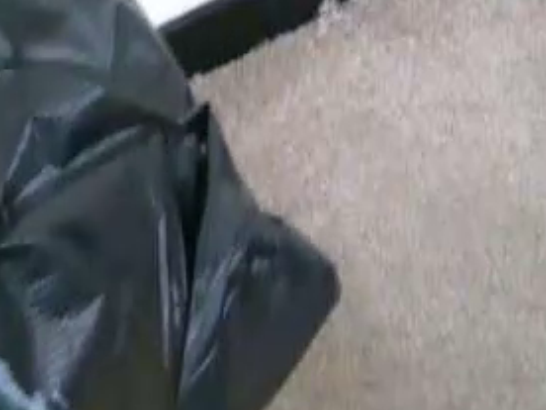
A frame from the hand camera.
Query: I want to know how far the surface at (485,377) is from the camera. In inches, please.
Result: The camera is 16.2 inches from the surface at (485,377).
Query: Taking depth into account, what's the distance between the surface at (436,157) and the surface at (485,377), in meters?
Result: roughly 0.129 meters
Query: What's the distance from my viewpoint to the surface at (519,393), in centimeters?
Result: 40.4 centimeters from the camera.
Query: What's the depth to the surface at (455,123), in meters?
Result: Approximately 0.494 meters.
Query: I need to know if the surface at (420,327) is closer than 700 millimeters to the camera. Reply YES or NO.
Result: YES.
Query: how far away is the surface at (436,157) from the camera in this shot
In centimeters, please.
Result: 48.5 centimeters from the camera.
